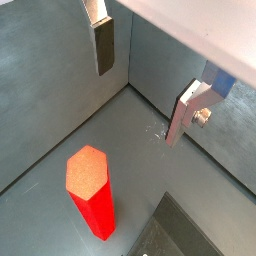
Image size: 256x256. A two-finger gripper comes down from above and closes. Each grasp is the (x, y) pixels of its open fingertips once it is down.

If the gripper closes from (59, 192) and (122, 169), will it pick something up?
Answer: Yes

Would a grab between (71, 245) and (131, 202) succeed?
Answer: No

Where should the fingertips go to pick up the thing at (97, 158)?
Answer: [[63, 206], [118, 171]]

